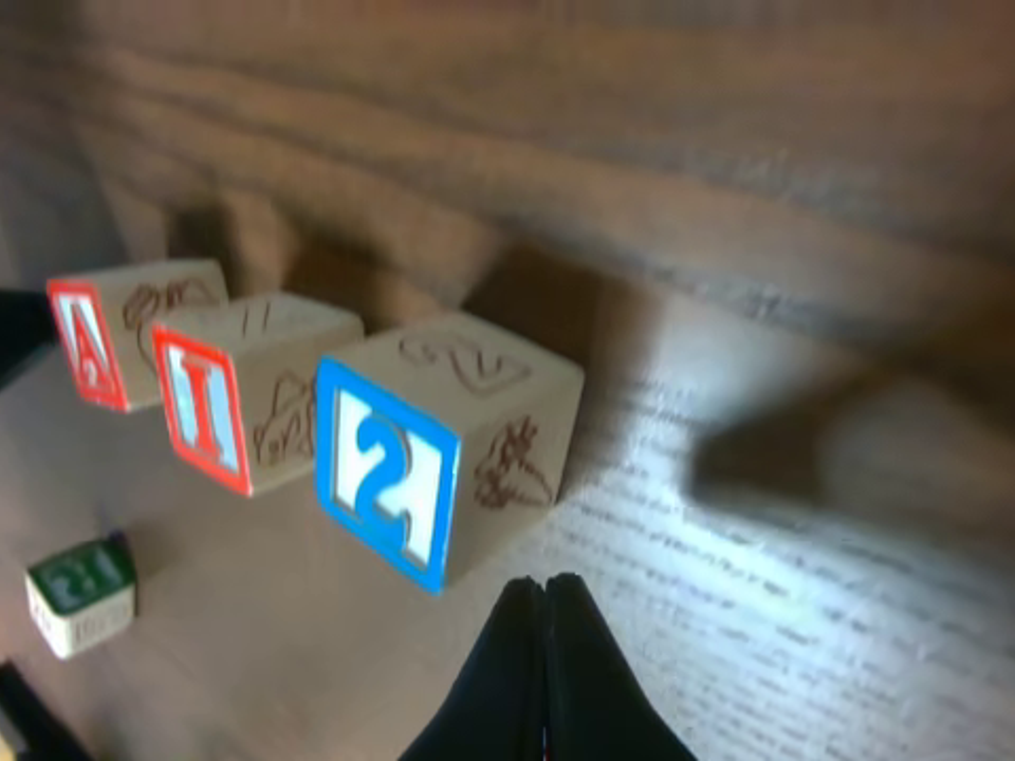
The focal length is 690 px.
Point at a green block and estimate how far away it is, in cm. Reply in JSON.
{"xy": [87, 571], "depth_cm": 27.8}
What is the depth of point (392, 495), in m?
0.10
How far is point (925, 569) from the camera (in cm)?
8.8
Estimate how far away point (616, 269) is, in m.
0.10
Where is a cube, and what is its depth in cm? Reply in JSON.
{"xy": [242, 349], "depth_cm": 12.3}
